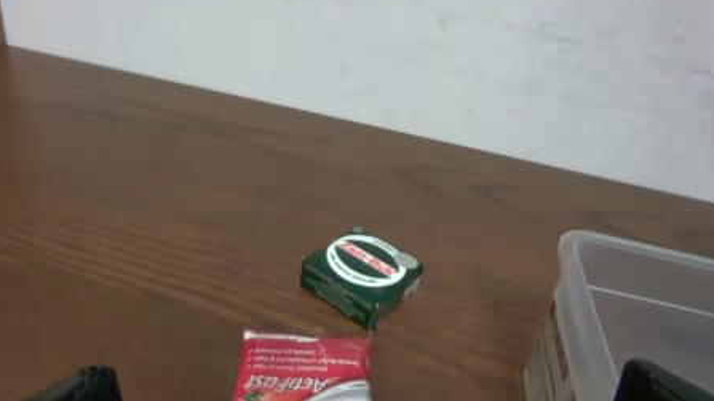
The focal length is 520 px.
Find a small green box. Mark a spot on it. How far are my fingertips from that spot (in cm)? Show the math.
Where the fingertips would meet: pixel (352, 389), depth ≈ 9.5 cm
Small green box: pixel (358, 273), depth ≈ 34.4 cm
Ahead = object depth − fingertip depth = 34.4 − 9.5 = 24.9 cm
Right of the fingertips ≈ 0.2 cm
Down from the fingertips ≈ 1.1 cm
Total distance = √(ahead² + right² + down²) = √(24.9² + 0.2² + 1.1²) = 24.9 cm
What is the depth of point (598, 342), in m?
0.23
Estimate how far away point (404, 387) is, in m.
0.30
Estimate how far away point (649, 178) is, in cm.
59.5
